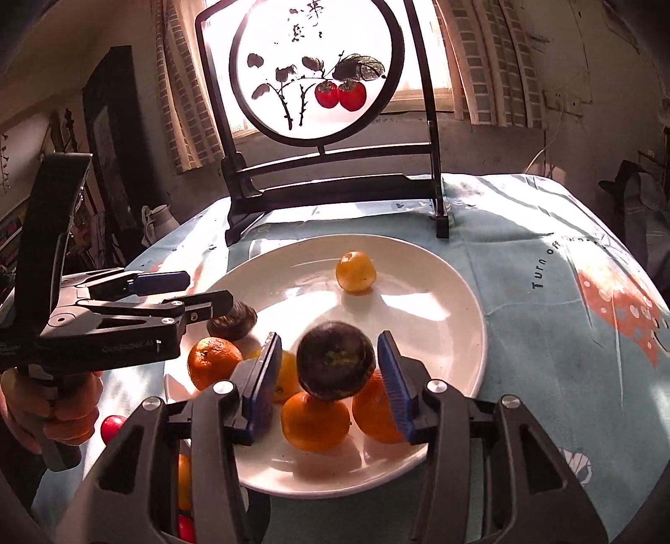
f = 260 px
Which would survive longer if the image were gradually cropped from the left: the orange at x=214, y=362 or the round painted screen? the round painted screen
To crop the small yellow fruit at x=356, y=272 out of this picture while leaving the orange at x=214, y=362 in, which edge, right or left, should the crop come from? right
Scrolling through this picture from its upper end, which of the small yellow fruit at x=356, y=272 or the round painted screen do you come across first? the round painted screen
If two balls were rolled at equal speed straight from the camera, one to the orange at x=214, y=362 and one to the small yellow fruit at x=356, y=272, which object would be hit later, the small yellow fruit at x=356, y=272 or the orange at x=214, y=362? the small yellow fruit
Suppose a fan blew on the white plate at x=461, y=285 from the side that faces away from the centre of the picture. Which way would it get pushed, right or left? left
